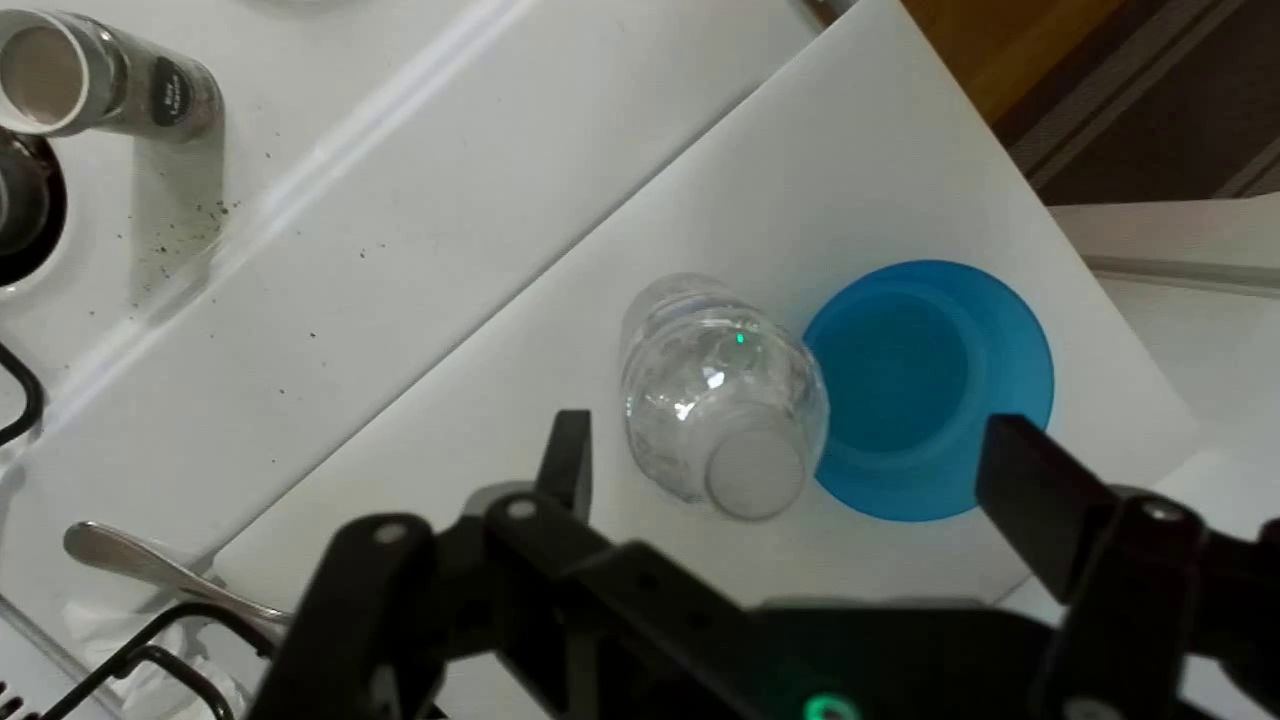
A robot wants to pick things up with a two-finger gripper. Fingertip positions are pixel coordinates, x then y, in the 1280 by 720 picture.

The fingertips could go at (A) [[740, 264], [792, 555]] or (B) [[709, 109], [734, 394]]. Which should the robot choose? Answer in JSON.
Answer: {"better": "A", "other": "finger_hits_object"}

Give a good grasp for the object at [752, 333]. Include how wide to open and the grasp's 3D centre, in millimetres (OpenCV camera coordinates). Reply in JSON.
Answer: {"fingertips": [[718, 279], [749, 553]], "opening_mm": 80, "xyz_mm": [25, 16, 209]}

